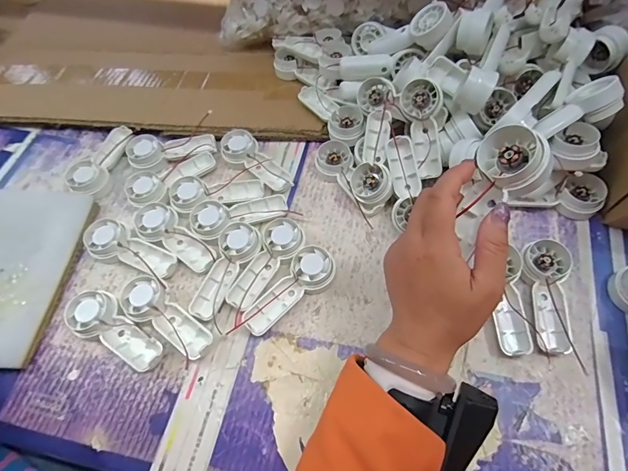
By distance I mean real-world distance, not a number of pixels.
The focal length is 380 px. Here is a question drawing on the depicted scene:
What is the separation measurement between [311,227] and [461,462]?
0.267 meters

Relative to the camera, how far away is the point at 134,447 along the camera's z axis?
1.153 ft

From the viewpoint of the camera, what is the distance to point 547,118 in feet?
1.206

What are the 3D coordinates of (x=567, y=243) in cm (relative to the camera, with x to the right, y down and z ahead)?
(27.4, 0.9, 39.4)

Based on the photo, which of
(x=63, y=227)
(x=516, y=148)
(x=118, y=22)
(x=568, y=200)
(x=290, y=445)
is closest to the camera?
(x=516, y=148)

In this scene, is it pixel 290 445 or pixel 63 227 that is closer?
pixel 290 445

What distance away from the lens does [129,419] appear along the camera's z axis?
363 mm

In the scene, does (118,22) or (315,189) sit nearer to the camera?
(315,189)

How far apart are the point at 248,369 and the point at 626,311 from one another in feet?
1.222

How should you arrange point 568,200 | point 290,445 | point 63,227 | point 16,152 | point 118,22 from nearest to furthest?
point 290,445
point 568,200
point 63,227
point 16,152
point 118,22

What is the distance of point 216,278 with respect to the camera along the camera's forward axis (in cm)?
41.3

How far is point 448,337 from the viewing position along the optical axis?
10.02 inches

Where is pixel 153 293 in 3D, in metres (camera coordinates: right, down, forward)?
(-0.164, 0.060, 0.397)

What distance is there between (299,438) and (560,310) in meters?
0.272

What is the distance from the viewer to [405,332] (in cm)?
27.2

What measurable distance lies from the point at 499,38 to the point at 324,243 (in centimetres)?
29.8

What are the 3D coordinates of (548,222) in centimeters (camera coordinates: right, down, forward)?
(26.2, -1.4, 40.8)

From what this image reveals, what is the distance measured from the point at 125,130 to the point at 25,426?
35.6 centimetres

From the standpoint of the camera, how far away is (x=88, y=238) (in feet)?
1.417

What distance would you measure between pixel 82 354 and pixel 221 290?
150 millimetres

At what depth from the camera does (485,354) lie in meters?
0.357

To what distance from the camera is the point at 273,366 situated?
0.373 meters
